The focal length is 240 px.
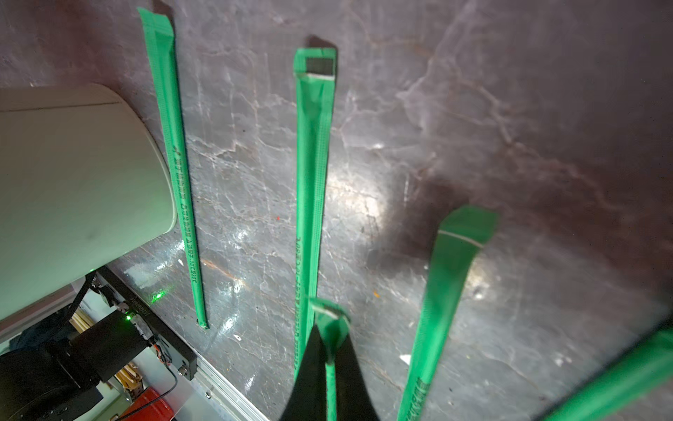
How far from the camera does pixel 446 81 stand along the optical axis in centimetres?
6.7

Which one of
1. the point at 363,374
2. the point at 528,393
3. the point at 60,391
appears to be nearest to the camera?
the point at 528,393

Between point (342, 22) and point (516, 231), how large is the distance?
81mm

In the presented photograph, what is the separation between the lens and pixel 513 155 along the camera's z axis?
0.066 m

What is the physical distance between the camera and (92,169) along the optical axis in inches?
4.88

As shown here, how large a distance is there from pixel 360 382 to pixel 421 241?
0.048m

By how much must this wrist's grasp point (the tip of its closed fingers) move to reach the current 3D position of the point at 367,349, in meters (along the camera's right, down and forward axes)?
(0.019, 0.024, 0.036)

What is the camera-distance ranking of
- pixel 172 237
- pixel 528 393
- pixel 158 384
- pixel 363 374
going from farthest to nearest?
pixel 158 384
pixel 172 237
pixel 363 374
pixel 528 393

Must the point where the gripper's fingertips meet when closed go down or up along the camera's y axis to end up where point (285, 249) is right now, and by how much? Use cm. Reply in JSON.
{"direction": "up", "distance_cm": 2.9}

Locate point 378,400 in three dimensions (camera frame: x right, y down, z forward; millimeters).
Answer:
(29, 112, 147)

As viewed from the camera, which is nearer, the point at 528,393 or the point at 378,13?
the point at 378,13

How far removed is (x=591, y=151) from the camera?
0.193 feet

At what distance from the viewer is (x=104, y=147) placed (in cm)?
12.9

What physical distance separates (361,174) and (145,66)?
12.9 cm

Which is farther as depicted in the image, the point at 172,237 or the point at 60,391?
the point at 60,391

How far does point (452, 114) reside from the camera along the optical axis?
69 mm

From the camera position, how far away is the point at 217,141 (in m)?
0.121

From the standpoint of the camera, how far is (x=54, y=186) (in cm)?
11.3

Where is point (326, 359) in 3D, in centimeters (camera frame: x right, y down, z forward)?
(-0.2, 5.3, 8.8)

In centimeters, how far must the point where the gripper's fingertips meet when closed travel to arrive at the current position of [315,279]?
3.5

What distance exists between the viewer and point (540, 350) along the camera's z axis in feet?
0.279

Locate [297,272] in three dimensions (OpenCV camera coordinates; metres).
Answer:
(-0.018, 0.032, 0.123)

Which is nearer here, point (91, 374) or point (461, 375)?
point (461, 375)

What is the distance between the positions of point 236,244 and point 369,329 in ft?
0.304

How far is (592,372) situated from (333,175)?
11.0cm

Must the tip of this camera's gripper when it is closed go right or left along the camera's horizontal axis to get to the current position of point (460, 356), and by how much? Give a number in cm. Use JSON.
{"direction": "right", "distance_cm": 5.5}

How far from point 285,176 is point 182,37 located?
0.239 ft
